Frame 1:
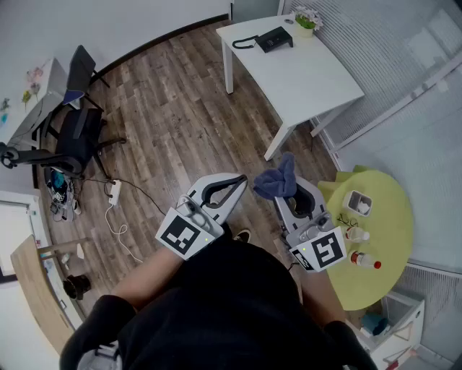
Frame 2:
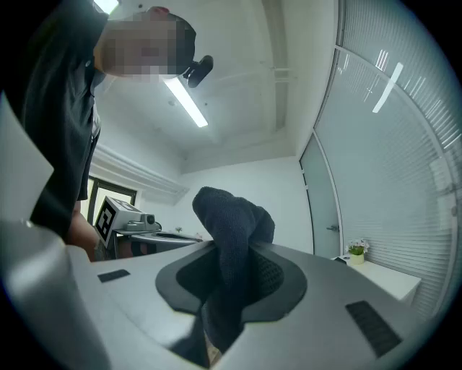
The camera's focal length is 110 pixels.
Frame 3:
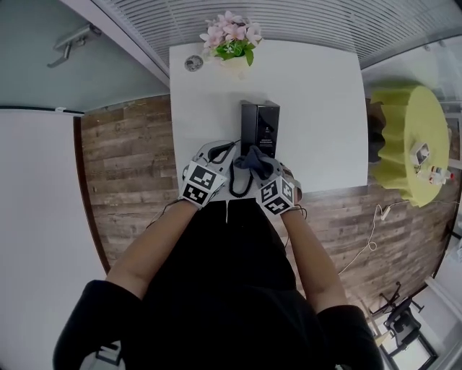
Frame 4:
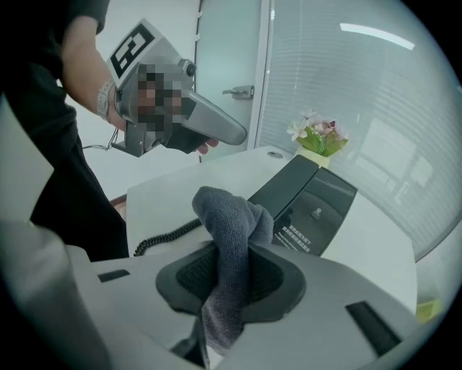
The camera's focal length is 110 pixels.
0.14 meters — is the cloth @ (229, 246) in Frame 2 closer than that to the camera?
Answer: yes
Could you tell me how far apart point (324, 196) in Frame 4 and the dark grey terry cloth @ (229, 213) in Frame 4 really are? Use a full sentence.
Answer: In the real scene, point (324, 196) in Frame 4 and the dark grey terry cloth @ (229, 213) in Frame 4 are separated by 0.13 meters, point to point.
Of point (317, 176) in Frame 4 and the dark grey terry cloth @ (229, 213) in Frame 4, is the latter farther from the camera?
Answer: no
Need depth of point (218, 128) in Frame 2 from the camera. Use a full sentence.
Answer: Relative to the camera, point (218, 128) in Frame 2 sits at a depth of 2.59 meters.
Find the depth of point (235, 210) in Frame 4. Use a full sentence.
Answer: The range from the camera to point (235, 210) in Frame 4 is 0.10 meters.
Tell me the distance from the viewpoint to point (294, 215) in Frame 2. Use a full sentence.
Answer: The photo places point (294, 215) in Frame 2 at a depth of 1.81 meters.
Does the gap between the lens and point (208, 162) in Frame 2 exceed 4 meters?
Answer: no
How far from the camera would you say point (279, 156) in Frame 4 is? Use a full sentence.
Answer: The range from the camera to point (279, 156) in Frame 4 is 0.42 meters.
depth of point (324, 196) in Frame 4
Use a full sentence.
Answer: Along the camera's viewing axis, point (324, 196) in Frame 4 is 0.12 meters out.
